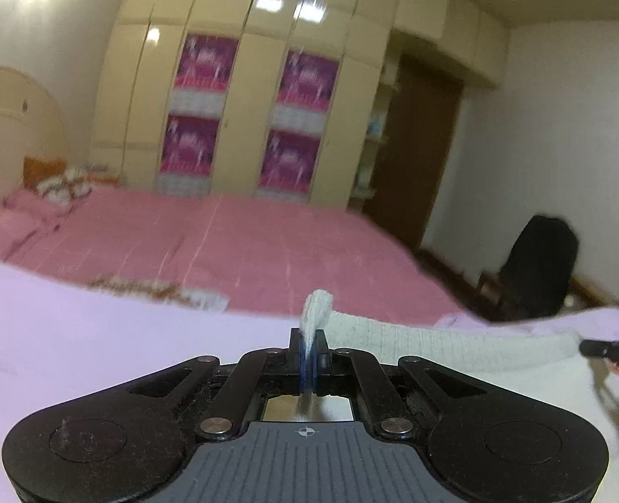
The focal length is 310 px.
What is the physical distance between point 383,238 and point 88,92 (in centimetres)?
203.3

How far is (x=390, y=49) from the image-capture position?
2.236m

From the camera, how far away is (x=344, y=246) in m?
1.267

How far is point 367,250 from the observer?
1294mm

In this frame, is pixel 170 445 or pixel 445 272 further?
pixel 445 272

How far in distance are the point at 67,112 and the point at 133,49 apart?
2.173ft

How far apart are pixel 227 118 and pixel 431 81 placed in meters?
1.937

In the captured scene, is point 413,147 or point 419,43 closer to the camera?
point 419,43

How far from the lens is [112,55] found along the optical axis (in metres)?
1.476

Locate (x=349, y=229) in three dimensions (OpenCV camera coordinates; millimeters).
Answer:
(199, -111, 1530)

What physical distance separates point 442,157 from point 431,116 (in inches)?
17.32

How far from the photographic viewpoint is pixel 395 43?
83.32 inches

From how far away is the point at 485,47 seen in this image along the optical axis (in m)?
1.959

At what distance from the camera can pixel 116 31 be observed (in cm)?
139.8

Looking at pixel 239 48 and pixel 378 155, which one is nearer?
pixel 239 48

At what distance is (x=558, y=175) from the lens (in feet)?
5.585

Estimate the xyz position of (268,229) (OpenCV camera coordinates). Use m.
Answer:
(-0.163, -0.086, 1.216)

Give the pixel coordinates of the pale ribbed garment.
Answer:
[430, 339]
